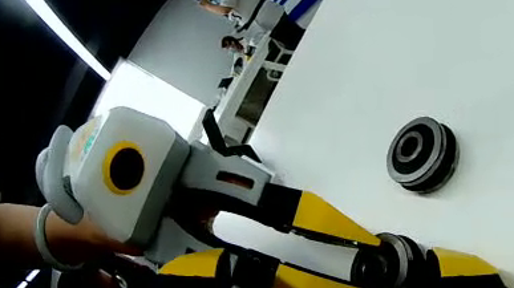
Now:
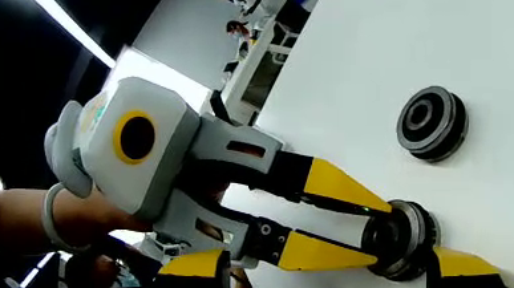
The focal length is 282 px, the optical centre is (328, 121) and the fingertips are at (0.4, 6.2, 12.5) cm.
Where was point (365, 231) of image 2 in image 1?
[354, 264]
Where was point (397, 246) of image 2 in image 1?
[386, 278]
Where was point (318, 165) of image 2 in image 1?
[306, 198]
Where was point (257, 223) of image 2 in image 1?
[246, 255]
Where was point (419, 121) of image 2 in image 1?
[409, 153]
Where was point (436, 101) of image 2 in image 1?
[426, 133]
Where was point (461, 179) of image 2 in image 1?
[452, 208]
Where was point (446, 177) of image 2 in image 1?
[437, 207]
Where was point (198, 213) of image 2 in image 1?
[188, 242]
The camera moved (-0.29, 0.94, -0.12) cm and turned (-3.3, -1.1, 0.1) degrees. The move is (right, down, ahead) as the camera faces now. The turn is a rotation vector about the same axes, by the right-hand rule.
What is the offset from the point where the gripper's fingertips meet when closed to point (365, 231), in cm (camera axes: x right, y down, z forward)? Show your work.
Same point in image 1: (354, 264)
Lens distortion: too large to triangulate
Estimated depth ≈ 14.2 cm
Right of the camera ≈ 2.0 cm
Down from the camera ≈ 5.9 cm
From the fingertips = (right, down, depth) - fingertips = (2.0, 5.9, 14.2) - (0.4, 6.2, 12.5) = (1.6, -0.3, 1.7) cm
Would the fingertips close on that exact spot? no
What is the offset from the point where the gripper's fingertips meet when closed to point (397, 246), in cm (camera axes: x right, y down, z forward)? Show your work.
Same point in image 1: (386, 278)
Lens distortion: too large to triangulate
Estimated depth ≈ 12.3 cm
Right of the camera ≈ 3.3 cm
Down from the camera ≈ 6.0 cm
From the fingertips = (right, down, depth) - fingertips = (3.3, 6.0, 12.3) - (0.4, 6.2, 12.5) = (2.9, -0.2, -0.2) cm
Would the fingertips close on that exact spot? maybe
